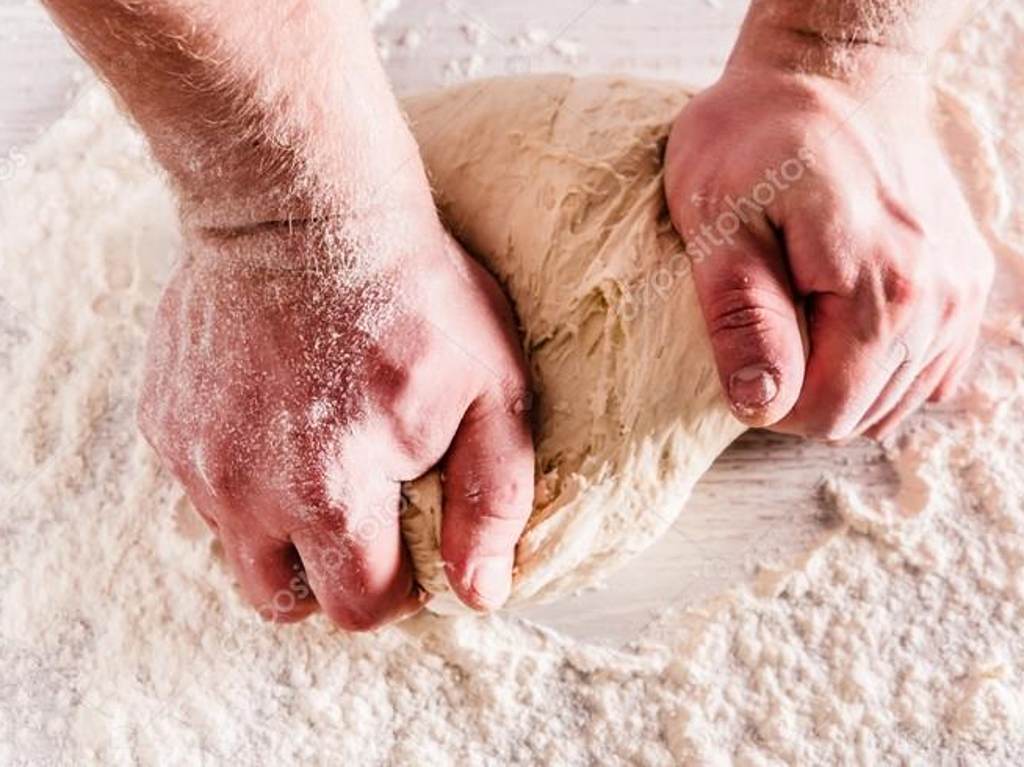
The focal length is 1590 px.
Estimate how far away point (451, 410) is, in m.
0.669
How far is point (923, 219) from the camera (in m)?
0.715
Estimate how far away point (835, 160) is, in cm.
69.6
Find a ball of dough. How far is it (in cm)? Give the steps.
Position in the image: (580, 310)
Opposite edges: (551, 75), (609, 570)
Apparent size = √((609 − 551)² + (570 − 75)²) = 498 px
True size ≈ 22.0 cm
Distance = focal length × true size ÷ apparent size = 1590 × 22.0 ÷ 498 = 70.2 cm
